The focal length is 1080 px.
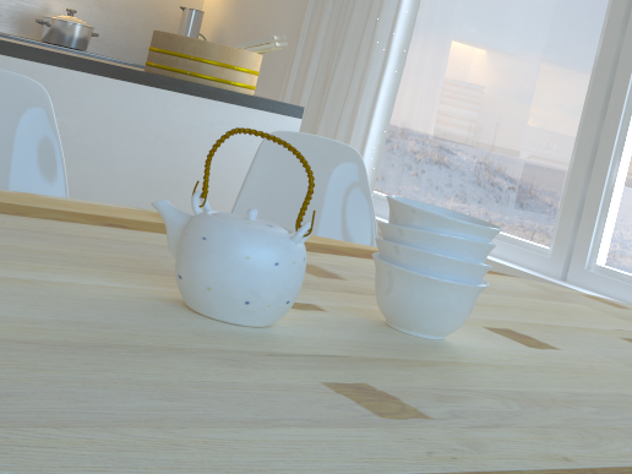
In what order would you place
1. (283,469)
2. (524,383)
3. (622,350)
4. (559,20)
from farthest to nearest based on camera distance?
(559,20) > (622,350) > (524,383) > (283,469)

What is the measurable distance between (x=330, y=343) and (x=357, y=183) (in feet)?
4.70

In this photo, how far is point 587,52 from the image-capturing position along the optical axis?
408cm

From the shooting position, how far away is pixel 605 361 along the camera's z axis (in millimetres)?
1542

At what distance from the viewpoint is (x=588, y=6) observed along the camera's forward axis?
409cm

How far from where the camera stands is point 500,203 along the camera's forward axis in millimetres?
4336

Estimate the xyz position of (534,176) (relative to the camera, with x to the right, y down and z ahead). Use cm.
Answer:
(83, -23, 422)

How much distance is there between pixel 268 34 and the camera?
5446 millimetres

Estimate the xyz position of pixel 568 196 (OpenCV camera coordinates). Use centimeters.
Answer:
(92, -15, 405)

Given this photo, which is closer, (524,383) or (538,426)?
(538,426)

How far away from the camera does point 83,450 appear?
2.40ft

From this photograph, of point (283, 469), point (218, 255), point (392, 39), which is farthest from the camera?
point (392, 39)

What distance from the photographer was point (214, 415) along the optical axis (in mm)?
873

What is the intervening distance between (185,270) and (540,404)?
0.40 meters

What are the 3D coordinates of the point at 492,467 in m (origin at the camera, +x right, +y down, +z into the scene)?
(0.14, 0.19, 0.93)

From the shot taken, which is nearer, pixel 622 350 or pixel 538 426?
pixel 538 426

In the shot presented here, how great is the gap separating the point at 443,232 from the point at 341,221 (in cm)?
128

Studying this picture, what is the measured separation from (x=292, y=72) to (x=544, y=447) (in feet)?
13.9

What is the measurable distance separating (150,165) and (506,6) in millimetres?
1872

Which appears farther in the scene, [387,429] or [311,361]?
[311,361]

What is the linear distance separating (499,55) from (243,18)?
1718 millimetres

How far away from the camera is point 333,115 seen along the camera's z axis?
190 inches

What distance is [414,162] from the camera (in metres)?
4.71
